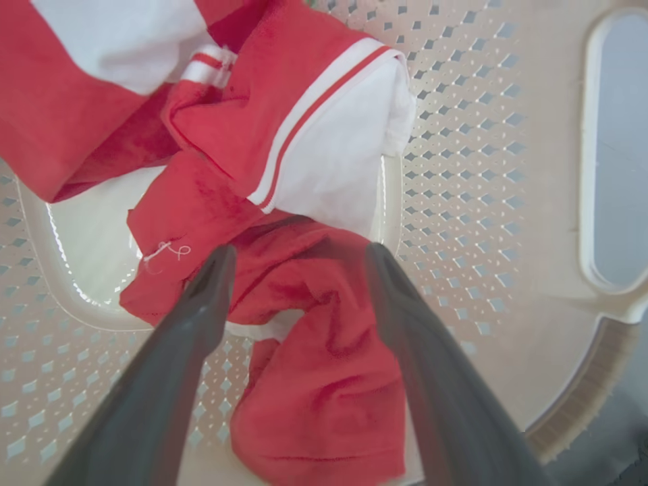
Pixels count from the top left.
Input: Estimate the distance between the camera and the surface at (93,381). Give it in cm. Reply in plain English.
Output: In this image, the depth of the surface at (93,381) is roughly 17.8 centimetres.
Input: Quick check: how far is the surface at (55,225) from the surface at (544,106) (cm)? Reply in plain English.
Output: A straight line from the surface at (55,225) to the surface at (544,106) would be 28.6 centimetres long.
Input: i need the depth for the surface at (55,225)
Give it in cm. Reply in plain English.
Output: The surface at (55,225) lies at roughly 20.1 centimetres from the camera.
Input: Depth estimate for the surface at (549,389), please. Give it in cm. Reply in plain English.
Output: In camera coordinates, the surface at (549,389) has a depth of 14.8 centimetres.
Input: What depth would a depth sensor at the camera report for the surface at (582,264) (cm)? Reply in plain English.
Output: The z-distance from the camera to the surface at (582,264) is 15.2 centimetres.
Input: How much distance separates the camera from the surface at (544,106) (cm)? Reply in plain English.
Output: The depth of the surface at (544,106) is 15.9 centimetres.
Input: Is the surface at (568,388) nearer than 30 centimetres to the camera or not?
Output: Yep
